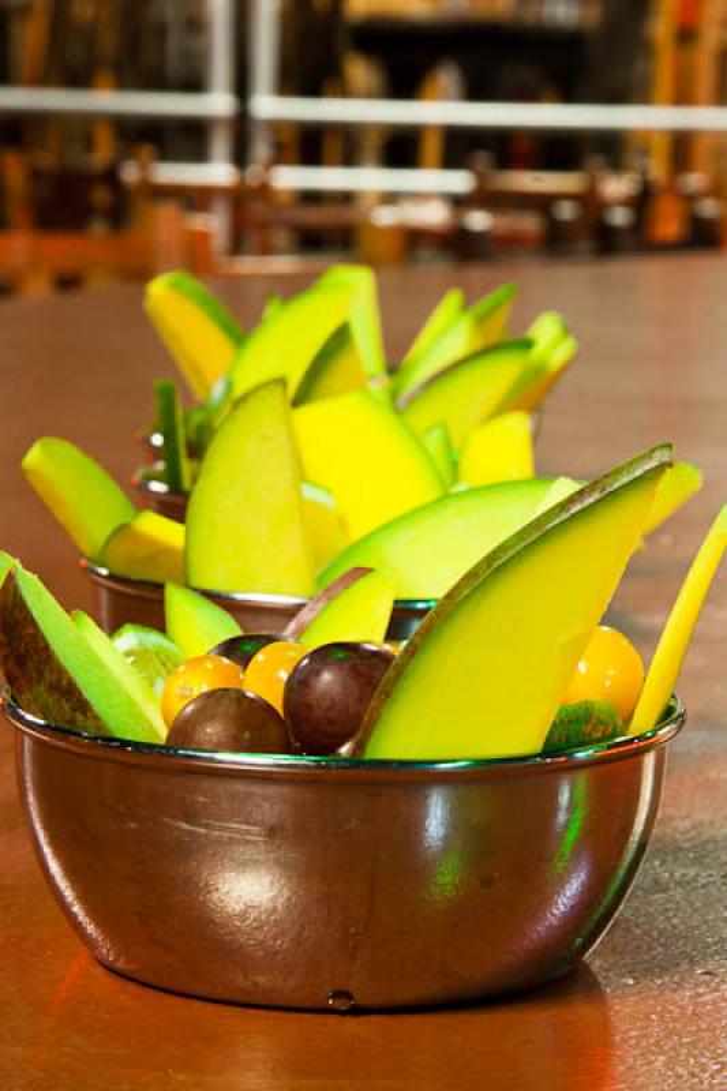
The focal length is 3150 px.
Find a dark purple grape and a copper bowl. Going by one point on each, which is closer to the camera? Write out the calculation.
Dark purple grape: pixel (229, 724), depth: about 61.9 cm
Copper bowl: pixel (239, 604), depth: about 78.3 cm
Comparison: 61.9 < 78.3
Answer: dark purple grape
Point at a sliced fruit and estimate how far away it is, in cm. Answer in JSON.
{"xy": [513, 629], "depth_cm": 61.7}
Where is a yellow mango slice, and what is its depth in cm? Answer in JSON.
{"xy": [364, 460], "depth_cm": 89.6}
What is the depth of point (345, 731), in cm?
62.9
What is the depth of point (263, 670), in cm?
65.6
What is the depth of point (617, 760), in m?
0.639
